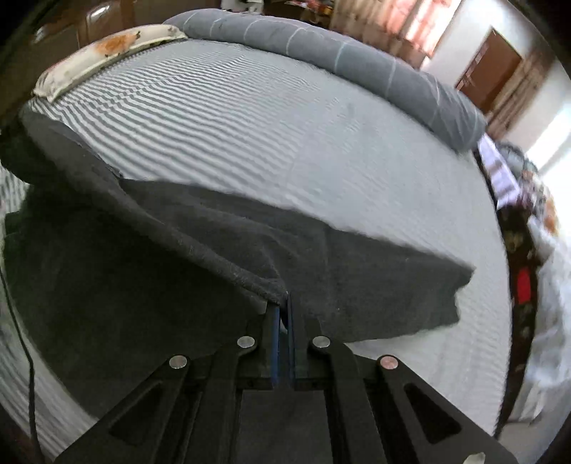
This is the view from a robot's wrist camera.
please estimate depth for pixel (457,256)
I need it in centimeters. Roughly 31.8 cm.
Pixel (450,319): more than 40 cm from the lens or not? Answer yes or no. No
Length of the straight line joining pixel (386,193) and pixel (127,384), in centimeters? I'd say 40.9 cm.
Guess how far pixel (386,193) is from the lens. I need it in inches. It's 12.8 in away.
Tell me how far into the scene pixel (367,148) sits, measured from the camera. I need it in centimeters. It's roughly 37.4 cm from the lens.
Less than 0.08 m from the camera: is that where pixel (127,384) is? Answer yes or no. No
